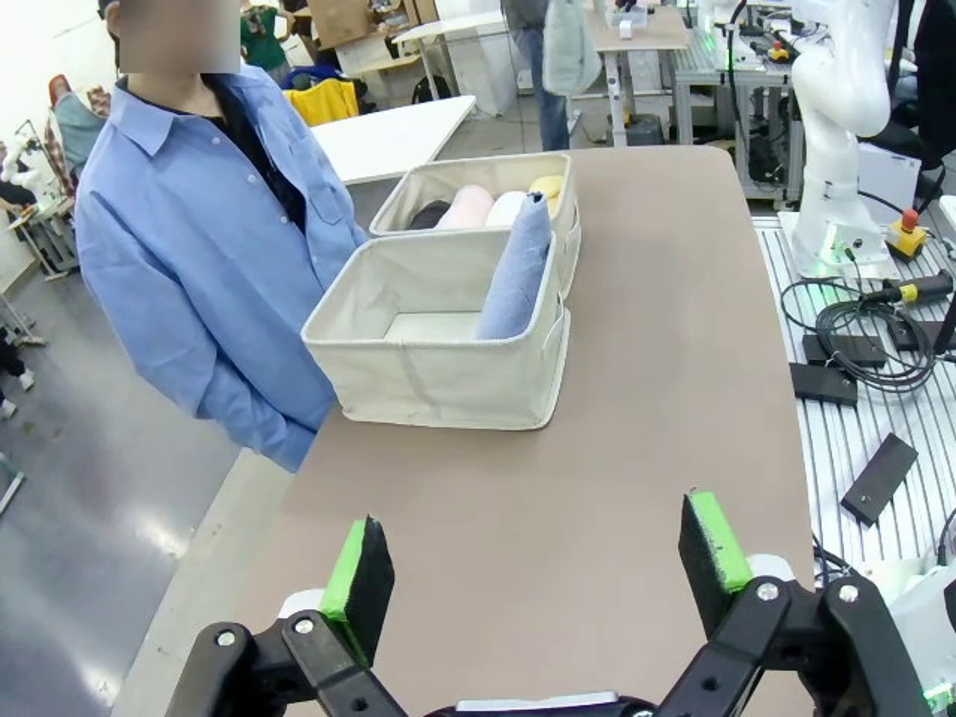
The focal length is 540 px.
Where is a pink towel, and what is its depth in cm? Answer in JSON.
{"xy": [472, 202], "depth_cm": 86.3}
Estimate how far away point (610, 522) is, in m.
0.52
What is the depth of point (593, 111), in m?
3.80
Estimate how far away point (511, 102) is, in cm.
417.9
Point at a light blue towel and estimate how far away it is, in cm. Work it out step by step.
Pixel: (516, 283)
Edge pixels: (499, 263), (541, 276)
Apparent size = √((541 − 499)² + (276 − 263)²) = 44 px
Real size ≈ 5.3 cm
Distance from the camera = focal length × real size ÷ apparent size = 540 × 5.3 ÷ 44 = 65.0 cm
